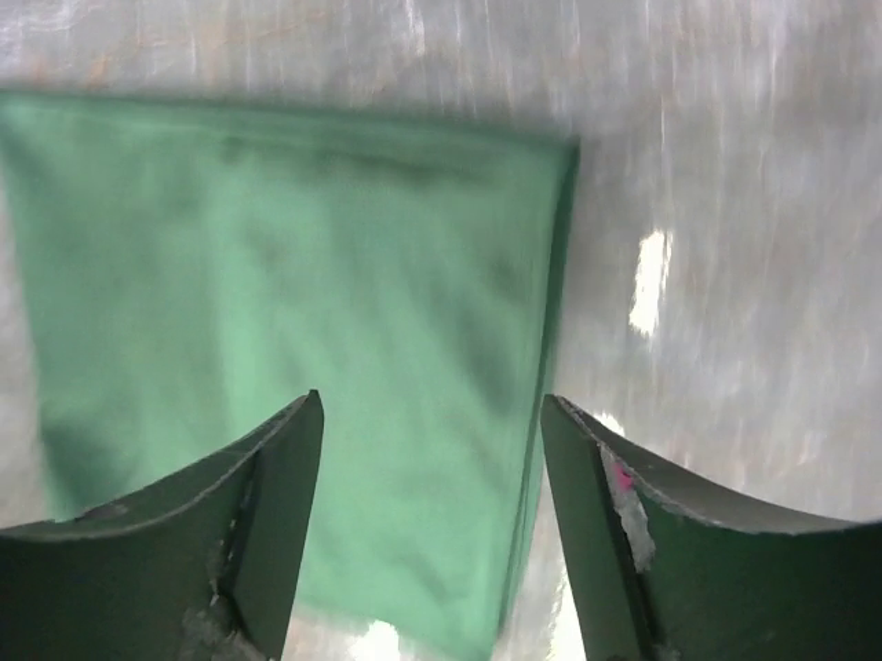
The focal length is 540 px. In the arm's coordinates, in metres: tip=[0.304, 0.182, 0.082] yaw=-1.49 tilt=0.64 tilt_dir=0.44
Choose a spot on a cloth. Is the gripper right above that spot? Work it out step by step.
Cloth: pixel (225, 260)
Where the gripper would land: (478, 336)
Gap right in the image ~ -0.111 m
Gap up in the image ~ 0.027 m
Image right, in the arm's axes = (cos(yaw), sin(yaw)) = (cos(-1.49), sin(-1.49)) = (0.081, -0.997)
Image up, in the arm's axes = (-sin(yaw), cos(yaw)) = (0.997, 0.081)
Move = gap right * image right + gap up * image up = -0.111 * (0.081, -0.997) + 0.027 * (0.997, 0.081) = (0.018, 0.113) m
Target = tip + move = (0.304, 0.182) + (0.018, 0.113) = (0.322, 0.295) m
Distance to move = sqrt(0.018**2 + 0.113**2) = 0.114 m
Lined up (within 0.02 m)? 0.114 >= 0.02, so no
